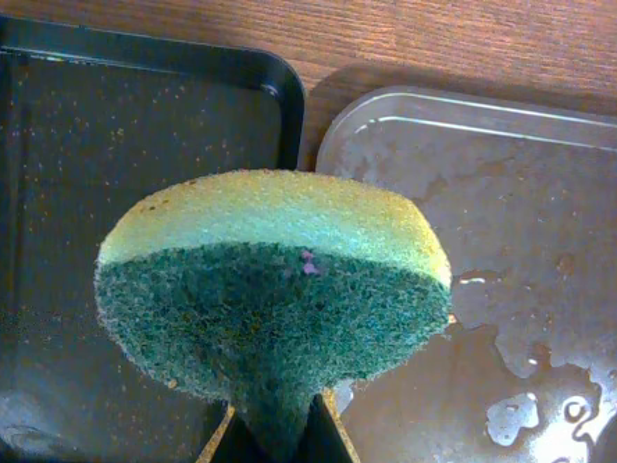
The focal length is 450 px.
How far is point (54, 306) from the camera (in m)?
0.26
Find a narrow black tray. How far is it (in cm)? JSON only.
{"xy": [60, 118], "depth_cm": 24.9}
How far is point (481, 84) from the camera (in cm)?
26.7
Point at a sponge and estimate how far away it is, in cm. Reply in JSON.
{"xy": [274, 275], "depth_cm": 6.8}
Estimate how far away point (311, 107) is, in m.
0.26
